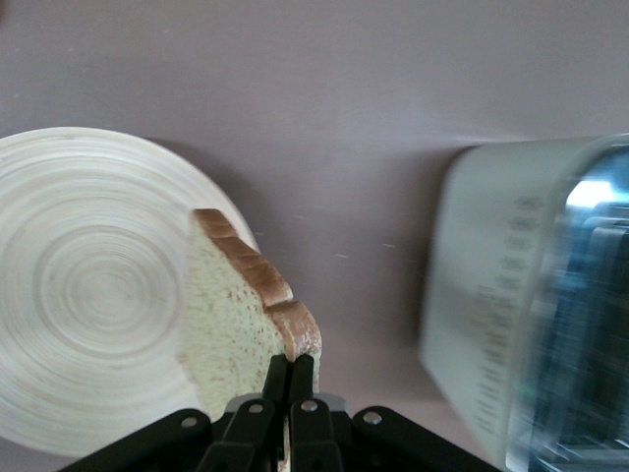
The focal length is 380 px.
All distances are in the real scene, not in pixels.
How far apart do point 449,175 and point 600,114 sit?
0.551ft

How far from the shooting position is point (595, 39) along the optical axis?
0.362 meters

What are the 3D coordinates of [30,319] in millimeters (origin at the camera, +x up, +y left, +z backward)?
(-76, 265, -349)

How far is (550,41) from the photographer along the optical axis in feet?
1.175

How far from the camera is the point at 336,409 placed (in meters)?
0.122

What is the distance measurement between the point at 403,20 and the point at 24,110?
0.343m

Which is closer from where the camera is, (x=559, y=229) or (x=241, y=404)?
(x=241, y=404)

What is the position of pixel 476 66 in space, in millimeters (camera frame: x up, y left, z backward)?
(161, -150, -356)

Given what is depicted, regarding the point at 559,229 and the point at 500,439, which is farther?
the point at 500,439

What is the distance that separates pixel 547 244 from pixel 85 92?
0.375 meters

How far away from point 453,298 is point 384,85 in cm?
20.2

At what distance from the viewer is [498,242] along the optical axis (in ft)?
0.859

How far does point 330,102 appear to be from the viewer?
350mm

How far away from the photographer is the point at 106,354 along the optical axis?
1.194ft

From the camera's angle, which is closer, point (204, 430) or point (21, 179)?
point (204, 430)

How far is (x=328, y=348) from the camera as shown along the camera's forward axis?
0.399 metres

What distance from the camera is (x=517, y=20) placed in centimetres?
35.1

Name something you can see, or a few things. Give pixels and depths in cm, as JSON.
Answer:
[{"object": "slice", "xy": [230, 321], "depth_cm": 18.3}, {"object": "plate", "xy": [88, 295], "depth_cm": 35.3}, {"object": "blurred toaster", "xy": [532, 295], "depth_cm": 22.4}]
